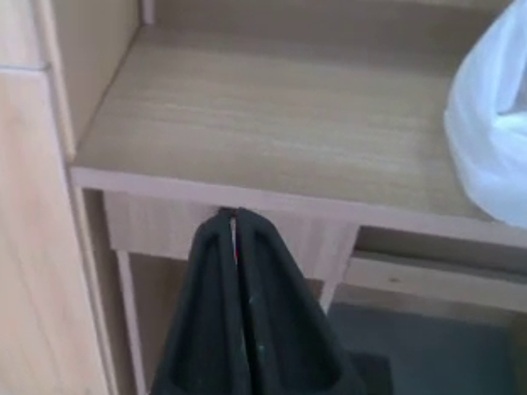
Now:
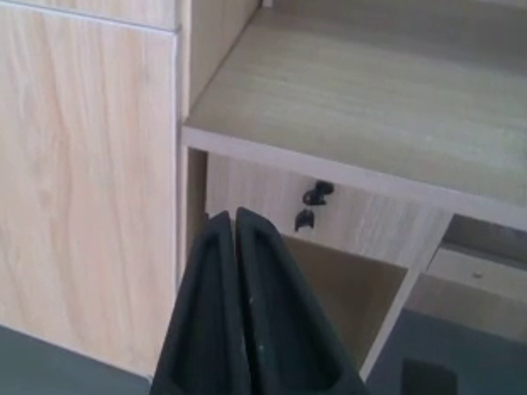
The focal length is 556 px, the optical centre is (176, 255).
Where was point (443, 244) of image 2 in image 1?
[354, 254]
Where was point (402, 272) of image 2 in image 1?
[319, 284]
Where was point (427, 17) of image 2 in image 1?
[312, 20]
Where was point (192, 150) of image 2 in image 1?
[86, 190]
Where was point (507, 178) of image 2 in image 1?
[406, 183]
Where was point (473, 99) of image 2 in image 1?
[365, 102]
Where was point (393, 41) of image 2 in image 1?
[281, 48]
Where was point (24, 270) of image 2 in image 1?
out of view
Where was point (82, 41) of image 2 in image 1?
out of view
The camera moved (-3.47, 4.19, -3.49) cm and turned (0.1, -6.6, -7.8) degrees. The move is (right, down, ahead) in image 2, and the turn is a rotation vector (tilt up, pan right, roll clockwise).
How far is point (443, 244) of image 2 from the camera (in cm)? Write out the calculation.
Same point in image 1: (354, 254)
Lens distortion: small
Corrected for the turn = (354, 254) rotated by (-0.1, 6.6, 7.8) degrees = (426, 285)
Parallax in y = 285 − 244 = 41 px
Pixels from centre = 285 − 255 = 30 px
Depth = (focal length × move down − pixels from centre × move ahead) ÷ parallax = (556 × 4.19 − 30 × (-3.49)) ÷ 41 = (2329.64 − (-104.7)) ÷ 41 = 2434.34 ÷ 41 = 59.4 cm
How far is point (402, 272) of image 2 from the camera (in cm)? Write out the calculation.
Same point in image 1: (319, 284)
Lens distortion: small
Corrected for the turn = (319, 284) rotated by (-0.1, 6.6, 7.8) degrees = (384, 310)
Parallax in y = 310 − 272 = 38 px
Pixels from centre = 310 − 255 = 55 px
Depth = (focal length × move down − pixels from centre × move ahead) ÷ parallax = (556 × 4.19 − 55 × (-3.49)) ÷ 38 = (2329.64 − (-191.95)) ÷ 38 = 2521.59 ÷ 38 = 66.4 cm
